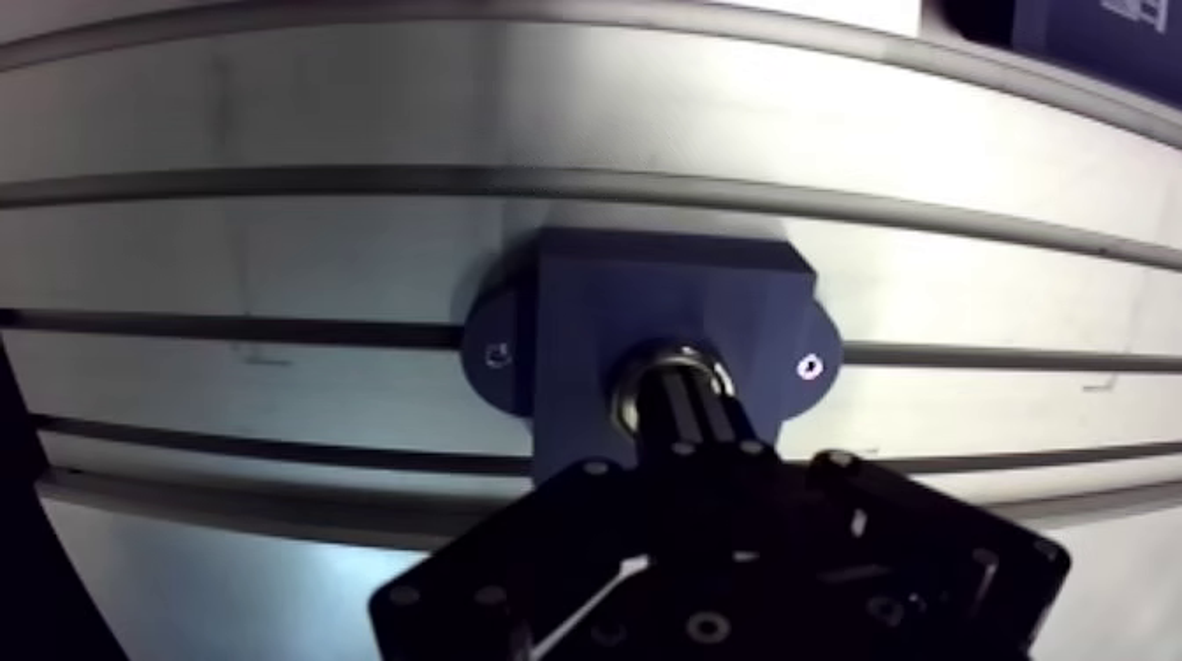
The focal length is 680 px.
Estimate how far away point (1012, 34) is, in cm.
13.2
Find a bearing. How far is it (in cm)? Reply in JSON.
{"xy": [634, 373], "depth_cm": 18.0}
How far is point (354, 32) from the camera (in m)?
0.16
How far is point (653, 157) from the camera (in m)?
0.18
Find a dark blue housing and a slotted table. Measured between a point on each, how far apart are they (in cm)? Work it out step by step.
Dark blue housing: at (581, 306), depth ≈ 17.7 cm
Slotted table: at (266, 231), depth ≈ 18.9 cm
Difference across the image ≈ 9.8 cm
Depth difference = 18.9 - 17.7 = 1.2 cm
Straight-line distance = √(difference across the image² + depth difference²) = √(9.8² + 1.2²) = 9.9 cm
